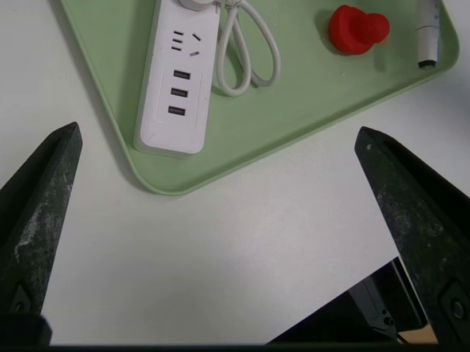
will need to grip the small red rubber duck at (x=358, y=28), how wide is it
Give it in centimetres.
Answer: approx. 5.0 centimetres
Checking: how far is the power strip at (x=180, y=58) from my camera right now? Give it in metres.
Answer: approx. 0.276 metres
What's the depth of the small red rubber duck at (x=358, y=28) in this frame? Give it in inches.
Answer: approx. 13.1 inches
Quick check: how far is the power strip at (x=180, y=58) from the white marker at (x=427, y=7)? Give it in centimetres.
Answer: approx. 24.9 centimetres
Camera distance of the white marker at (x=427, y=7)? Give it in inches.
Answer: approx. 13.5 inches
